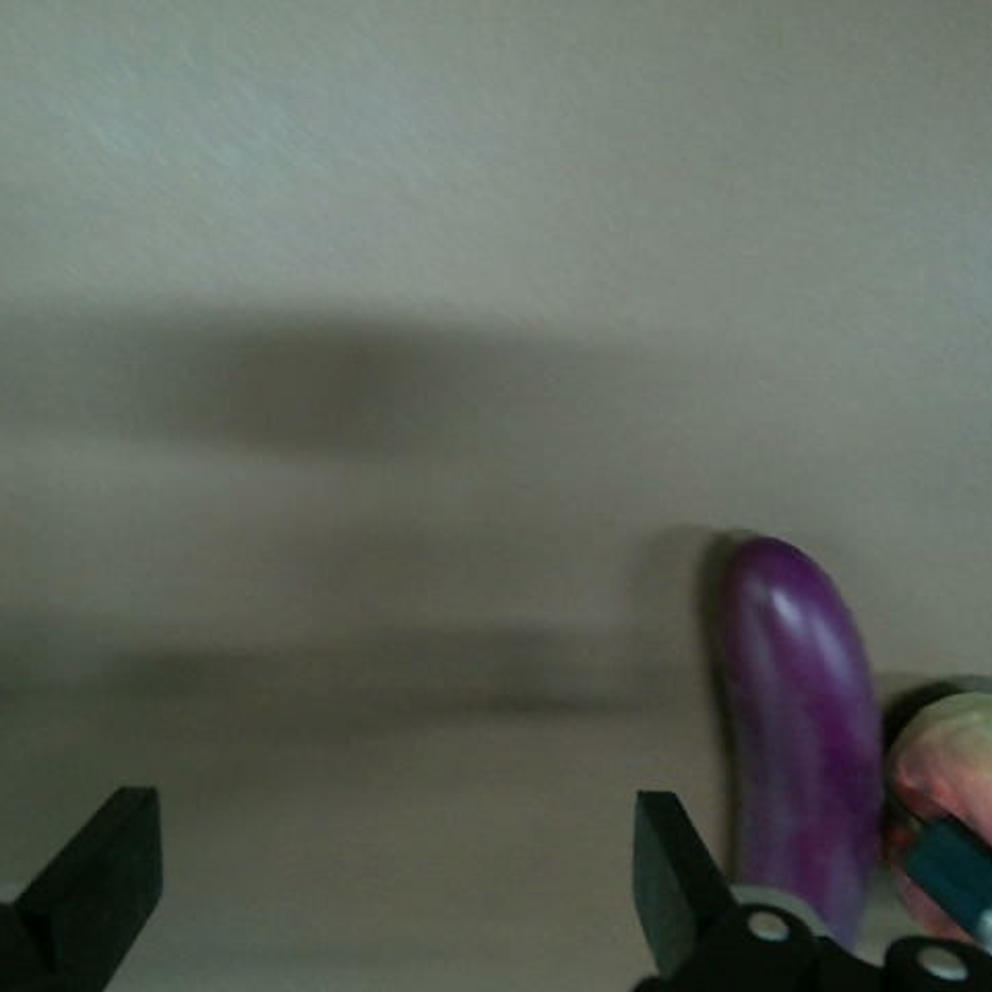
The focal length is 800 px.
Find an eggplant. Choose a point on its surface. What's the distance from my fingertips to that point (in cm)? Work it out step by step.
Where the fingertips would meet: at (400, 807), depth ≈ 16.4 cm
Eggplant: at (804, 714), depth ≈ 21.6 cm
Ahead = object depth - fingertip depth = 21.6 - 16.4 = 5.2 cm
Right of the fingertips ≈ 10.6 cm
Down from the fingertips ≈ -0.6 cm
Total distance = √(ahead² + right² + down²) = √(5.2² + 10.6² + (-0.6)²) = 11.8 cm
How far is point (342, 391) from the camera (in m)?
0.204
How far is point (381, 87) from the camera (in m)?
0.186
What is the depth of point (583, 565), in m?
0.230
